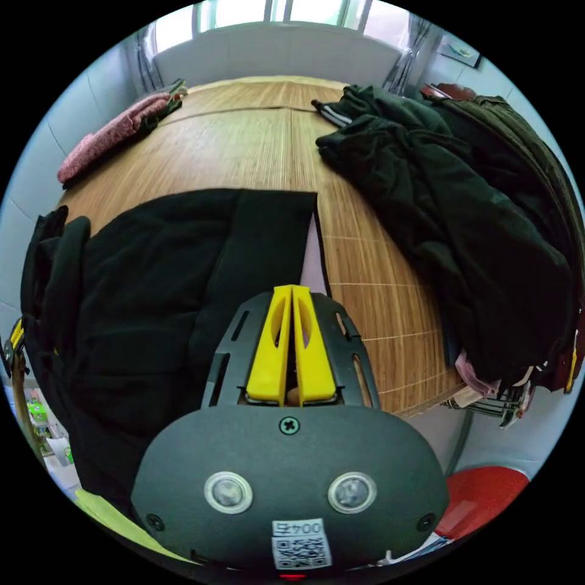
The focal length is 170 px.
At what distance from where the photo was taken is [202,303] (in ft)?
0.535

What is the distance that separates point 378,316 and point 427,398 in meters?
0.147

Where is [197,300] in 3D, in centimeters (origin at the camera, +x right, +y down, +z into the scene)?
(-10.3, 0.3, 16.3)

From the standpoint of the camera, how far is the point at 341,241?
0.707 ft

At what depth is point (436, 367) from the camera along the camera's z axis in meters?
0.183

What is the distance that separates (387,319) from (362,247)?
101 mm

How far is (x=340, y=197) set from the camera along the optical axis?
0.781ft

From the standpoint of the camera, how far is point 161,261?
16.6 cm

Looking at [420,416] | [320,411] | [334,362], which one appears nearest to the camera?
[320,411]

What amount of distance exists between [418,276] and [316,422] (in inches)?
10.19

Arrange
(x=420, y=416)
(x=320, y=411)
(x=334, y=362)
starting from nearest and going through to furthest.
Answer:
(x=320, y=411)
(x=334, y=362)
(x=420, y=416)

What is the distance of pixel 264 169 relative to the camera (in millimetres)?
240

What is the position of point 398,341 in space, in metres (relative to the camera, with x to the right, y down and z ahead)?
(0.133, 0.056, 0.188)

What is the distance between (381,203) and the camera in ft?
0.693

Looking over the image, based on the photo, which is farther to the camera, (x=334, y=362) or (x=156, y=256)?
(x=156, y=256)

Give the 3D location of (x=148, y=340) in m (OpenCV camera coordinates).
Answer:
(-0.158, 0.047, 0.142)

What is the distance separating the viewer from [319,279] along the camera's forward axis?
0.653 ft

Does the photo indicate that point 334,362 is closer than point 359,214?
Yes

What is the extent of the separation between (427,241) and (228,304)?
0.860ft

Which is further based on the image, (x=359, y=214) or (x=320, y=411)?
(x=359, y=214)

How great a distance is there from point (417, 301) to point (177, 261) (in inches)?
12.50

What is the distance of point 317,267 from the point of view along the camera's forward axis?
7.96 inches

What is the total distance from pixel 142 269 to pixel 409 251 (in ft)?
1.186
